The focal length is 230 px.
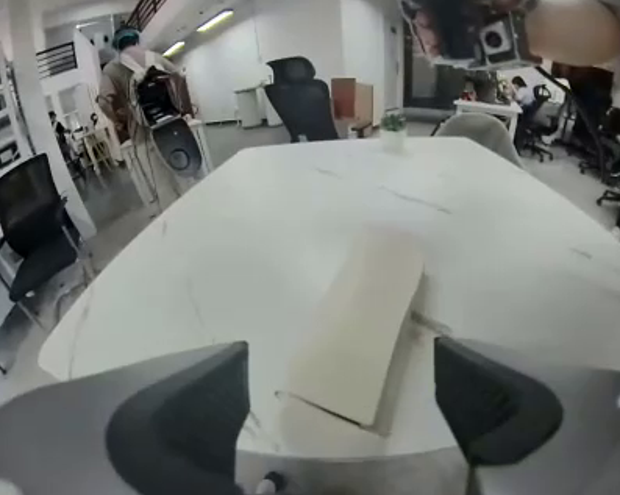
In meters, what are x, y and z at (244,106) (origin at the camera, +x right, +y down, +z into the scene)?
(-1.394, -2.808, 4.234)

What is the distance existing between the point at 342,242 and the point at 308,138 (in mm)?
1490

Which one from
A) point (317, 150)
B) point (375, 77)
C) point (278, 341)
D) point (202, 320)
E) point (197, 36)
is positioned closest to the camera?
point (278, 341)

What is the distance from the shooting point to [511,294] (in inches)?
6.46

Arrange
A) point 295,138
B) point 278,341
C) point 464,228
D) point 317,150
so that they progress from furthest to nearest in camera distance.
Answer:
point 295,138
point 317,150
point 464,228
point 278,341

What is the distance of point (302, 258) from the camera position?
0.255m

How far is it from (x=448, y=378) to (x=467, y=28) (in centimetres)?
29.4

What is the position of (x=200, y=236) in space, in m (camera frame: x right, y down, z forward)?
(-0.155, -0.014, 0.321)

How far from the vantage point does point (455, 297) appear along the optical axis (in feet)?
0.584

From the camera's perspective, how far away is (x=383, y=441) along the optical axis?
111mm

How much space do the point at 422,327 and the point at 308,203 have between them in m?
0.244

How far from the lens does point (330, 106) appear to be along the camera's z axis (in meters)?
1.308

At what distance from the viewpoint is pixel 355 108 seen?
124.32 inches

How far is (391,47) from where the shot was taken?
3.727 metres

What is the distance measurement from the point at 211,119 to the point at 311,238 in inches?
279.36

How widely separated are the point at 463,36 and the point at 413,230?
8.67 inches

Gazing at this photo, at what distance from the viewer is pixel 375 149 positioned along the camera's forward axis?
1.768 ft

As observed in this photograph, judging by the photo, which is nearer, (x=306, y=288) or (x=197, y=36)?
(x=306, y=288)

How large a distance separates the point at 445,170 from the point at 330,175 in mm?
226

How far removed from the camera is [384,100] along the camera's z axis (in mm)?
4237

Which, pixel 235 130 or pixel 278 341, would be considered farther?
pixel 235 130

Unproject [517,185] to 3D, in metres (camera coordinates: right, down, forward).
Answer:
(0.370, -0.108, 0.313)
